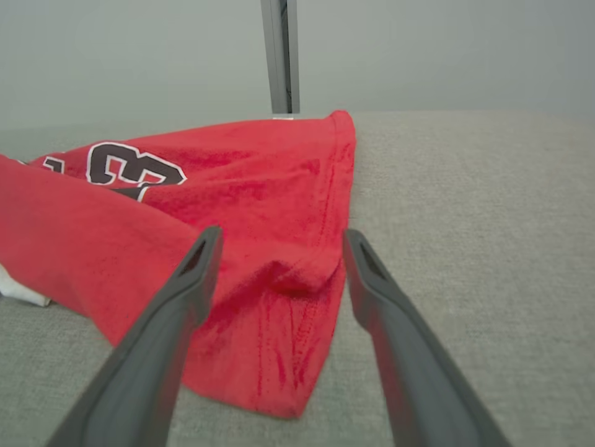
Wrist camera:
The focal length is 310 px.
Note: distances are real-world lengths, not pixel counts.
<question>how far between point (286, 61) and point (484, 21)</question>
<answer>Estimated: 37.4 cm.</answer>
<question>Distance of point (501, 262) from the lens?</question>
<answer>It's about 18.1 cm away.</answer>
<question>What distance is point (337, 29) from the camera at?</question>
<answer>Depth: 57.7 cm.</answer>
